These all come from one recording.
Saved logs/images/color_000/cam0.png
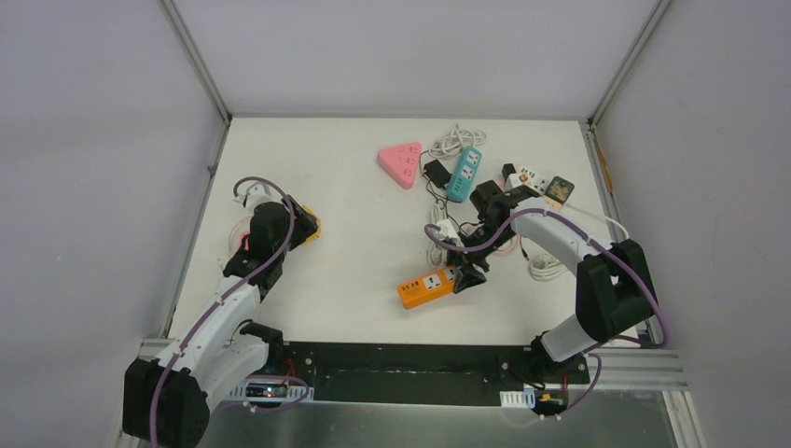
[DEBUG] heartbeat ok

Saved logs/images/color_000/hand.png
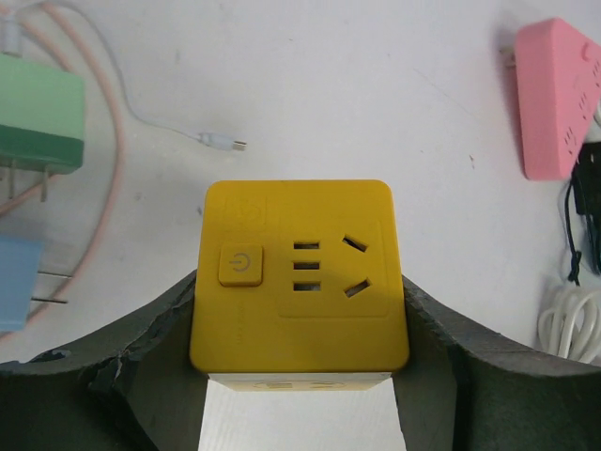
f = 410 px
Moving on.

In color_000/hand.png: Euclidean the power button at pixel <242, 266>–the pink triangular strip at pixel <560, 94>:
32cm
